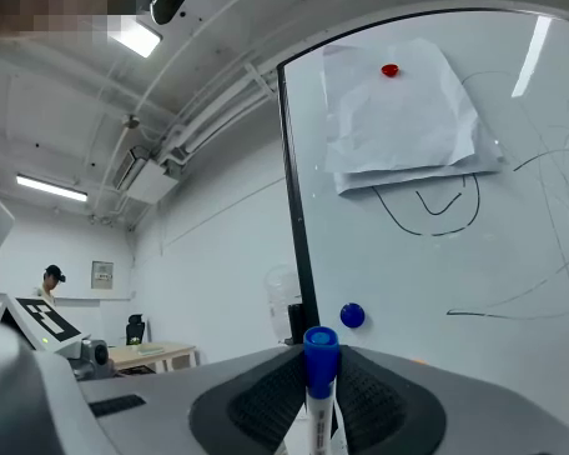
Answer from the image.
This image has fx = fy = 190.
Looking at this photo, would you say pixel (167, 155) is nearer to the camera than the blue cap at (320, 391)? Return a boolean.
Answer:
false
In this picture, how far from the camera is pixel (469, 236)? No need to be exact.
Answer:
14 cm
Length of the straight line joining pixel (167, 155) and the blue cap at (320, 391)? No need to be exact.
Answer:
274 cm
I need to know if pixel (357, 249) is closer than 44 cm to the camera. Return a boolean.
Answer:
true
